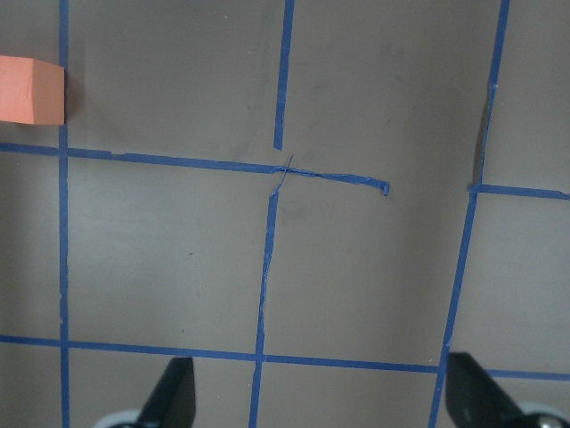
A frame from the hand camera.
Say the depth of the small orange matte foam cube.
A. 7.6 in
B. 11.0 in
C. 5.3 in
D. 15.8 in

D.

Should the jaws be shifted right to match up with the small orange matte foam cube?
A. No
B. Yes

A.

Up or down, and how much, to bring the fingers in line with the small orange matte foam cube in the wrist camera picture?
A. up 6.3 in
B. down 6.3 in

A.

